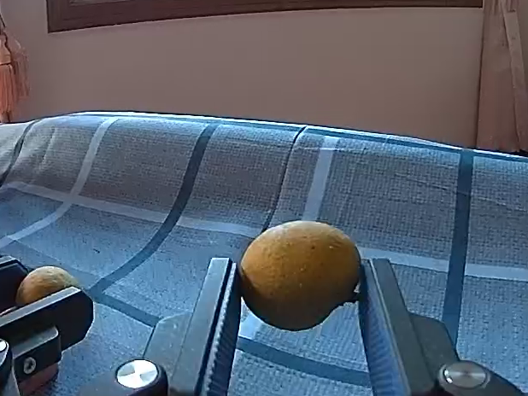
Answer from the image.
What's the minimum gripper opening that fits around the larger tan round fruit at (300, 269)? Tell me briefly.
Around 27 mm across.
Need depth of the larger tan round fruit at (300, 269) from the camera. Tell me briefly.
112 mm.
